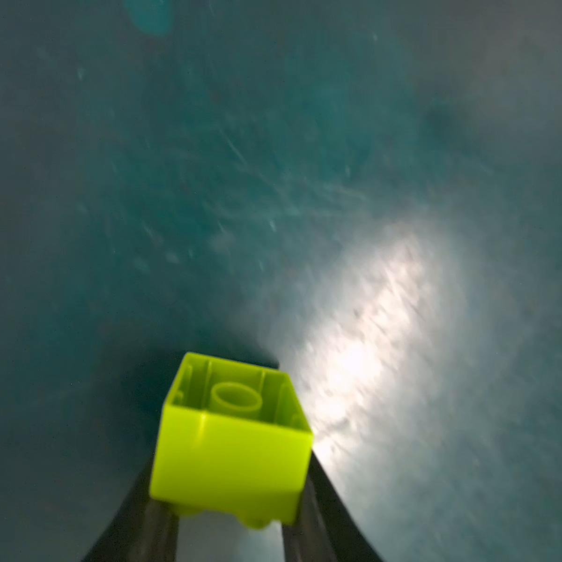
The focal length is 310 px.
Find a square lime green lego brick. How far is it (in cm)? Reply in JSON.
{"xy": [235, 432], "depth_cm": 6.2}
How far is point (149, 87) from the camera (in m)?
0.085
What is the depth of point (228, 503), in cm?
6.3
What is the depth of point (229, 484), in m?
0.063
